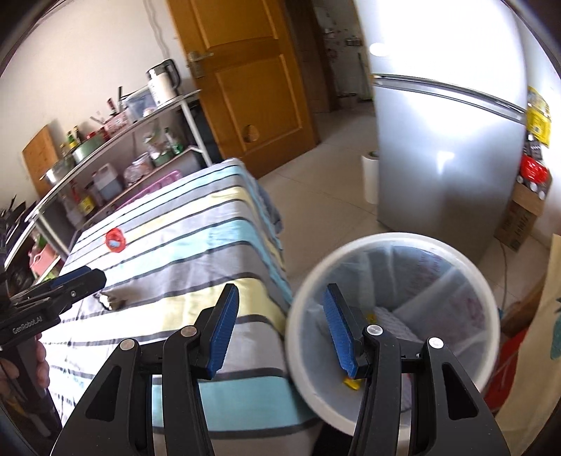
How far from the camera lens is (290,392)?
0.146 m

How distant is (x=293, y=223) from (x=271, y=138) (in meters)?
0.710

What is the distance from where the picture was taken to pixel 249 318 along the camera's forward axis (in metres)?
0.180

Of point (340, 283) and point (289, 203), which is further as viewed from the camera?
point (289, 203)

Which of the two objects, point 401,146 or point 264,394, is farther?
point 401,146

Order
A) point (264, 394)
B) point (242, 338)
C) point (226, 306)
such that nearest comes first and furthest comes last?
point (226, 306)
point (264, 394)
point (242, 338)

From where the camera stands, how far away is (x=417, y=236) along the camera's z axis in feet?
0.788

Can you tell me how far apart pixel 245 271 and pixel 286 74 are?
1.510 metres

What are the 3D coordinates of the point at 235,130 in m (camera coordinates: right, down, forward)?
(-0.273, -0.658, 1.210)

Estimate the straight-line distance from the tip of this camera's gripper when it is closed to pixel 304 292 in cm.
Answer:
10.9

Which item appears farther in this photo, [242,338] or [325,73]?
[325,73]

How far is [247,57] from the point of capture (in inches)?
38.73

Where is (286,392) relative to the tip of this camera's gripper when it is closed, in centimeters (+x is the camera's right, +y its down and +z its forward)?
(0.5, 8.9, 1.1)

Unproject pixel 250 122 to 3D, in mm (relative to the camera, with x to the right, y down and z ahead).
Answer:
(-182, -729, 1239)

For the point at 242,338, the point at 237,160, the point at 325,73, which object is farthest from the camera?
the point at 325,73

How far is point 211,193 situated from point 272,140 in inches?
46.40

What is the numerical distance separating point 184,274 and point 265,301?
106 mm

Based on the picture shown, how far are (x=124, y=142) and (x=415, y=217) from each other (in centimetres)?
166.2

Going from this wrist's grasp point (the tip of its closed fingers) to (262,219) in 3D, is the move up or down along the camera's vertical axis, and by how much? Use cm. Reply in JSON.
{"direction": "up", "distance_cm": 7.4}

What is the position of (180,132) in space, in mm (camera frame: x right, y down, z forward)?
(-671, -706, 1239)

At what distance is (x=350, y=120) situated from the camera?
209.3 centimetres

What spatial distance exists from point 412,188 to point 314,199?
1.956 feet

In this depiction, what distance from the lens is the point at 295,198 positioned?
1.187 metres

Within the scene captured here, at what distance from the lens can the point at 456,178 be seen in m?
0.439

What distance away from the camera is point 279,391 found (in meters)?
0.134

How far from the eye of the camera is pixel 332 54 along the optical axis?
85.45 inches

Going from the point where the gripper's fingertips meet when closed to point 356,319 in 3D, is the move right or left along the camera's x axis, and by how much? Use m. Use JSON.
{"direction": "right", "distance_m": 0.032}
